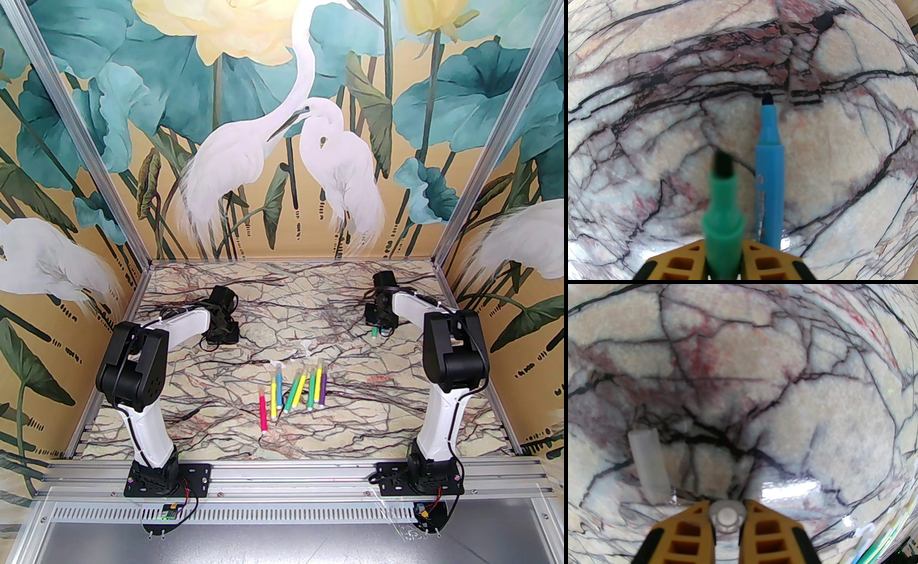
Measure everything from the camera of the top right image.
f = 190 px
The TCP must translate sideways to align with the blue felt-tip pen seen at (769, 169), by 1.8 cm to the right.
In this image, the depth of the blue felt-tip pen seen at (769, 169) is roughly 8.5 cm.
